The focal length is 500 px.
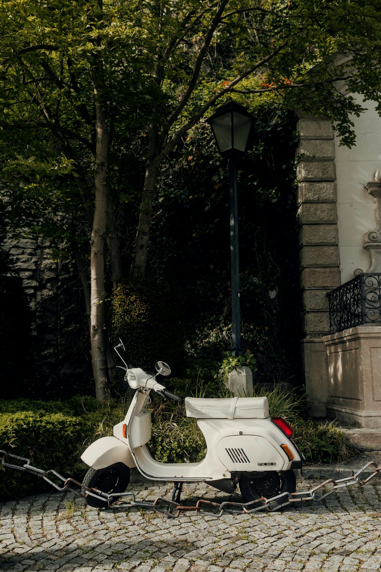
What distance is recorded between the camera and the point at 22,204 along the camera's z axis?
9.00m

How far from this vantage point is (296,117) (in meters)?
8.94

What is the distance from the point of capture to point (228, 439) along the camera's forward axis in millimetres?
4051

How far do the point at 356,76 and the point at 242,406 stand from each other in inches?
202

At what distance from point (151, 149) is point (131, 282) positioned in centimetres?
223

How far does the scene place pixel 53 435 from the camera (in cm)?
481

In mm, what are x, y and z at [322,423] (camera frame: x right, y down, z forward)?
(1885, 1957, 7082)

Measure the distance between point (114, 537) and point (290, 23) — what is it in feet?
29.3

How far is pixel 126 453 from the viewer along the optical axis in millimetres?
4207

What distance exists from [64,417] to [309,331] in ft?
15.7

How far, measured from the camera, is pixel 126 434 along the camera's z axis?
13.8 feet

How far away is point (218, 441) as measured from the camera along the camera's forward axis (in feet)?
13.4

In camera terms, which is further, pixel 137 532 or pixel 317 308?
pixel 317 308

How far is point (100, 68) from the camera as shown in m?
6.46

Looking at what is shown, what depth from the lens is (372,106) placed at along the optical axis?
8945 millimetres

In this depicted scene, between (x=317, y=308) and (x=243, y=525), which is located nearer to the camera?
(x=243, y=525)

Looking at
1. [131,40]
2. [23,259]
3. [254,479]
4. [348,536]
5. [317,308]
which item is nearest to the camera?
[348,536]

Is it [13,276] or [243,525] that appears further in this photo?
[13,276]

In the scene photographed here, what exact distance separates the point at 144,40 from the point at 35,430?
15.2ft

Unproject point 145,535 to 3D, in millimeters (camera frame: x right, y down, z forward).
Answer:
(-323, 1775, 3543)

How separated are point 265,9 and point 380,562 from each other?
8.04m

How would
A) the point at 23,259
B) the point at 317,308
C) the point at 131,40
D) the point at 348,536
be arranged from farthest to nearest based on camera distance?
the point at 23,259 → the point at 317,308 → the point at 131,40 → the point at 348,536

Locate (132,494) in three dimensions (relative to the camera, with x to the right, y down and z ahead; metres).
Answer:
(-0.47, 1.69, 4.03)
